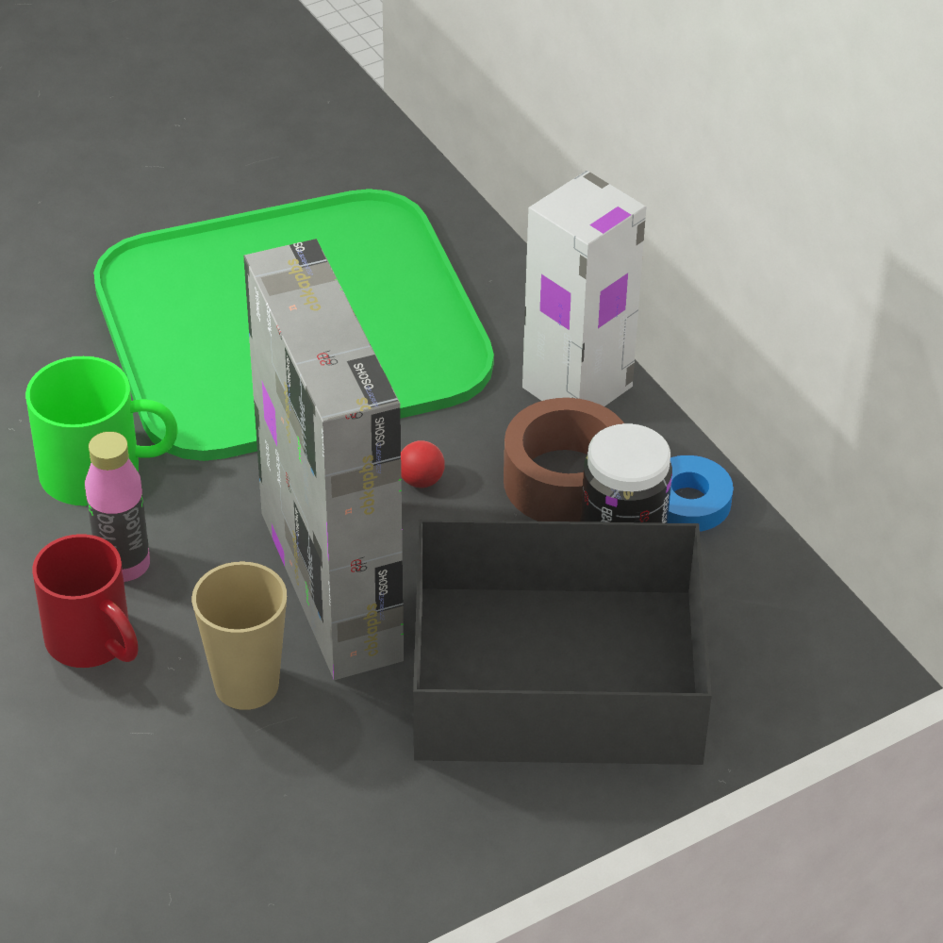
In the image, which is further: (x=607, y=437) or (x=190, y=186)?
(x=190, y=186)

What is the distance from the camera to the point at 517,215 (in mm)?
2896

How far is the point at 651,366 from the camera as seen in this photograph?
8.980 ft

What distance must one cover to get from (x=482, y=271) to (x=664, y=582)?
427mm

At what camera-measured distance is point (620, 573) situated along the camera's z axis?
2.03 m

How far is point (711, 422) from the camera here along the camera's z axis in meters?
2.66

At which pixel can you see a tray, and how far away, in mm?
(203,315), 2278 mm

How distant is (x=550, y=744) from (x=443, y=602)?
18.2cm

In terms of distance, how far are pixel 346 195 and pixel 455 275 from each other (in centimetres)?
15.5

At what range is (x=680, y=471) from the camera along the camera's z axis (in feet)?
6.96

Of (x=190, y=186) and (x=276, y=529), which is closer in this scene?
(x=276, y=529)

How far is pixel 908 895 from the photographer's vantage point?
1731 millimetres

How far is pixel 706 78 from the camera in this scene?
7.908ft

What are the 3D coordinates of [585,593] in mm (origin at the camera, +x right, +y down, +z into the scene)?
(92, 99, 2045)

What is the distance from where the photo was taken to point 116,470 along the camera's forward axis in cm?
197.5

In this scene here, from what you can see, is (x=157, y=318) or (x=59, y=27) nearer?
(x=157, y=318)

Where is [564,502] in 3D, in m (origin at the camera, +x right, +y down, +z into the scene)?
(0.077, 0.025, 2.081)

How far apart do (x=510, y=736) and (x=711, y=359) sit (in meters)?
0.80
